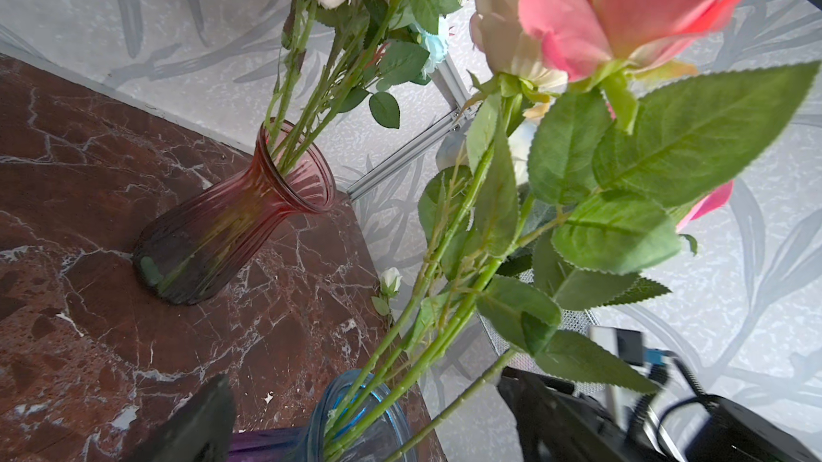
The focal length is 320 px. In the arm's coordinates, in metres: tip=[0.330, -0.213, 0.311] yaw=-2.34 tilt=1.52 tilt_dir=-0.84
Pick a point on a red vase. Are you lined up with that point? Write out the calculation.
Red vase: at (232, 215)
Spot straight below the gripper: below the image
Error right in the image ≈ -0.022 m
Error up in the image ≈ 0.207 m
Image right, in the arm's axes = (cos(yaw), sin(yaw)) = (cos(-2.34), sin(-2.34)) = (-0.696, -0.718)
Image up, in the arm's axes = (-sin(yaw), cos(yaw)) = (0.718, -0.696)
Move = error right × image right + error up × image up = -0.022 × (-0.696, -0.718) + 0.207 × (0.718, -0.696) = (0.164, -0.128) m
Goal = tip + move = (0.330, -0.213) + (0.164, -0.128) = (0.494, -0.341) m
Distance to move = √(0.164² + (-0.128)²) = 0.208 m
Lined up (within 0.02 m)? 0.208 ≥ 0.02, so no
